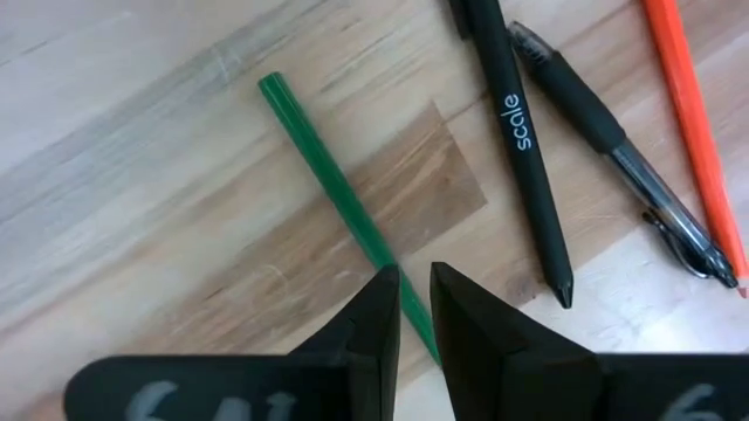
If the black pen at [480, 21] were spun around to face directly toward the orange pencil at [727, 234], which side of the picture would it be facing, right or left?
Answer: right
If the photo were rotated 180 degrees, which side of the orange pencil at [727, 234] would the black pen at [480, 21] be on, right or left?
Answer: right
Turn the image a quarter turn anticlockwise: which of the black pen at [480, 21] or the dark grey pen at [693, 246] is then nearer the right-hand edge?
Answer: the dark grey pen
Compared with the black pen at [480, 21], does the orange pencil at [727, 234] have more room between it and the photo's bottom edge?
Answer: no
